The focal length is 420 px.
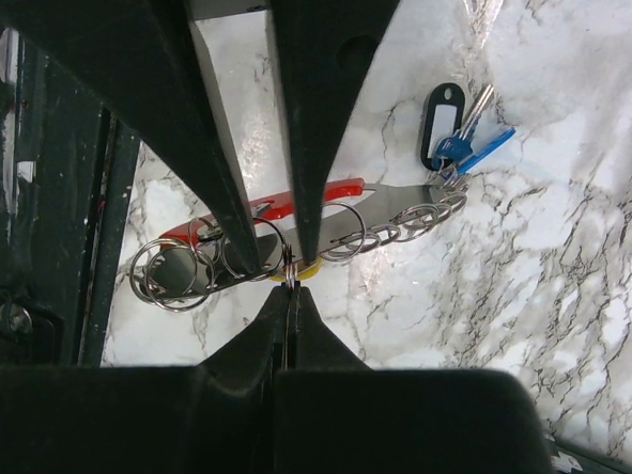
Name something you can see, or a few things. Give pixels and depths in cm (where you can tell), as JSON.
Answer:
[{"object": "marble desk", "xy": [564, 262], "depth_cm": 26.0}, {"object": "keyring", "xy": [451, 148]}, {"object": "blue keys", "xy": [483, 149], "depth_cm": 24.3}, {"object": "dark-rimmed tag", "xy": [443, 121], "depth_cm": 24.3}]

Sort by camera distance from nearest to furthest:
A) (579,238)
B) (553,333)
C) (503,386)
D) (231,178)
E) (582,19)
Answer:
1. (503,386)
2. (231,178)
3. (582,19)
4. (579,238)
5. (553,333)

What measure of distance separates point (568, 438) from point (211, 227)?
0.305 meters

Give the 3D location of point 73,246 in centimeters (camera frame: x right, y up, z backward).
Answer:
(-18.8, -0.7, -31.9)

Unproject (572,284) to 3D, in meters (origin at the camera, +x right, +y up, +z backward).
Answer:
(0.161, -0.030, -0.264)

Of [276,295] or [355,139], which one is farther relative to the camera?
[355,139]

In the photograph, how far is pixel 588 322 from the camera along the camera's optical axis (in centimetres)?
27.1

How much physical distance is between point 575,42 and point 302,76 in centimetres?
21.1

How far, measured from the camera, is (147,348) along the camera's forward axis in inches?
13.40

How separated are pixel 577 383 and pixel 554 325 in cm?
5.1

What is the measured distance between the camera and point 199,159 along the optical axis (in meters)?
0.092

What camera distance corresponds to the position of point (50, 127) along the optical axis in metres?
0.287

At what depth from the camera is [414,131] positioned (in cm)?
24.8

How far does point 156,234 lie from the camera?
301 millimetres

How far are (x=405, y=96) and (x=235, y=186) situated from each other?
17.0 centimetres

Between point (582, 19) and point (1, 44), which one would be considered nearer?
point (582, 19)

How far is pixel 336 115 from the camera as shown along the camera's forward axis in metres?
0.090

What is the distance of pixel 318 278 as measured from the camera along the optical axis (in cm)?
29.2
